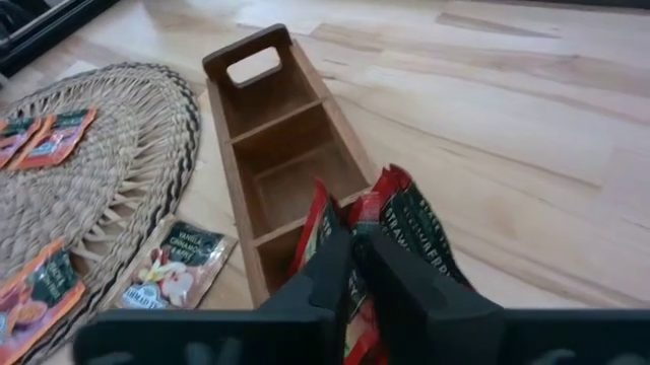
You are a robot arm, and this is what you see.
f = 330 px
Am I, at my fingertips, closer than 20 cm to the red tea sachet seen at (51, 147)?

No.

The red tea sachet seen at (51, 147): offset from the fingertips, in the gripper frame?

28.5 cm to the left, 2.5 cm down, 22.2 cm forward.

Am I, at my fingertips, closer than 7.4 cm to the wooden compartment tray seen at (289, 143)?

No.

